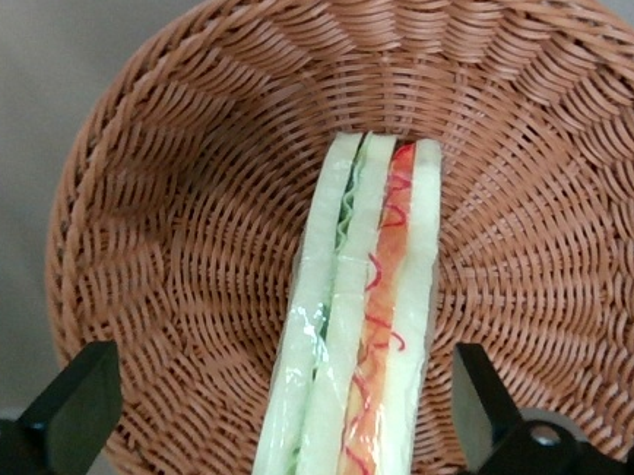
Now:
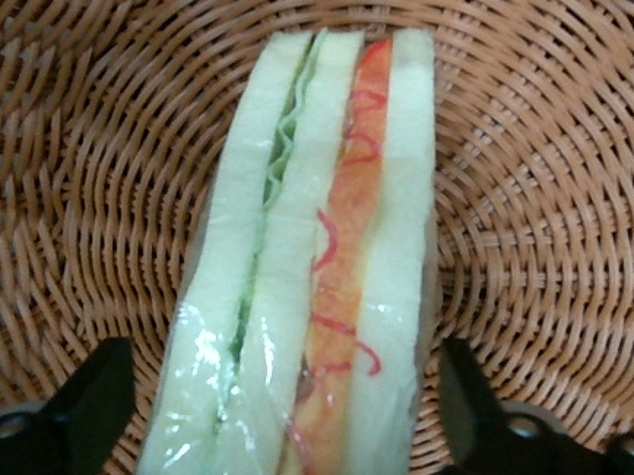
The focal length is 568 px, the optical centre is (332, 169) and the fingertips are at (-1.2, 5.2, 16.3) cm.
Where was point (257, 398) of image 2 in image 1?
[336, 359]
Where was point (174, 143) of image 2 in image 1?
[251, 190]
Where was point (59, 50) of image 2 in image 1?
[186, 131]
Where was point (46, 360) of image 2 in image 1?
[154, 341]
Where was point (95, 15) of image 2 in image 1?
[213, 109]
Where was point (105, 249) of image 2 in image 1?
[201, 265]
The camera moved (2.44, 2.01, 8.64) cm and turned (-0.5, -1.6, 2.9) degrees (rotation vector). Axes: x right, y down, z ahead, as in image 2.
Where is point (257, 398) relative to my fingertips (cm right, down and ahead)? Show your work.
Same point in image 1: (336, 359)
Lens distortion: small
With the camera's turn undone = (336, 359) rotated by (0.5, 1.6, -2.9) degrees = (361, 353)
Disparity in x = 361 - 257 = 104 px
Pixels from centre = 361 - 332 = 29 px
Depth = (focal length * move right - pixels from centre * move ahead) / disparity = (568 * 2.44 - 29 * 8.64) / 104 = (1385.92 - 250.56) / 104 = 1135.36 / 104 = 10.9 cm
Right of the camera = (x - centre x) * depth / focal length = (257 - 332) * 10.9 / 568 = -1.4 cm
Down from the camera = (y - centre y) * depth / focal length = (398 - 169) * 10.9 / 568 = 4.4 cm
Offset = (right, down, depth) - fingertips = (-1.4, 4.4, 10.9) - (-1.2, 5.2, 16.3) = (-0.2, -0.8, -5.4) cm
If I closed now, would that point be between the fingertips? no
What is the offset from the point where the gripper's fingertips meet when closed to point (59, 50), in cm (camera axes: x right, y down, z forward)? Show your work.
Same point in image 1: (186, 131)
Lens distortion: small
With the camera's turn undone = (186, 131) rotated by (0.5, 1.6, -2.9) degrees = (201, 133)
Disparity in x = 201 - 59 = 142 px
Pixels from centre = 201 - 332 = -131 px
Depth = (focal length * move right - pixels from centre * move ahead) / disparity = (568 * 2.44 - (-131) * 8.64) / 142 = (1385.92 - (-1131.84)) / 142 = 2517.76 / 142 = 17.7 cm
Right of the camera = (x - centre x) * depth / focal length = (59 - 332) * 17.7 / 568 = -8.5 cm
Down from the camera = (y - centre y) * depth / focal length = (50 - 169) * 17.7 / 568 = -3.7 cm
Offset = (right, down, depth) - fingertips = (-8.5, -3.7, 17.7) - (-1.2, 5.2, 16.3) = (-7.3, -8.9, 1.4) cm
If I closed now, would that point be between the fingertips? no
